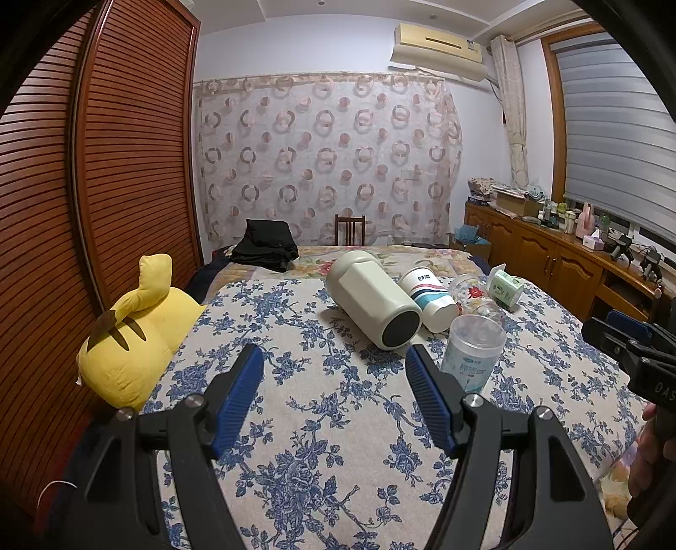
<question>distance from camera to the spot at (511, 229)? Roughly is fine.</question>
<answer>1507 mm, roughly.</answer>
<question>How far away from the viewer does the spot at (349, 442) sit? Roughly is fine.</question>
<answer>Around 192 mm.</answer>
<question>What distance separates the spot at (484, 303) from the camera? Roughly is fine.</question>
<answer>It's roughly 303 mm from the lens.</answer>
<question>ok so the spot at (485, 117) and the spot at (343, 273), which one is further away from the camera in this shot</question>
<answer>The spot at (485, 117) is the more distant one.</answer>
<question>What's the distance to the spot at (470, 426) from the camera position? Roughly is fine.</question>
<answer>Its depth is about 64 mm.</answer>
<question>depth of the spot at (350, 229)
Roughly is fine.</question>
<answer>That's 2126 mm.</answer>
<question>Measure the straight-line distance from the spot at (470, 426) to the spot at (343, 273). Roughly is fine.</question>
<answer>291 mm</answer>
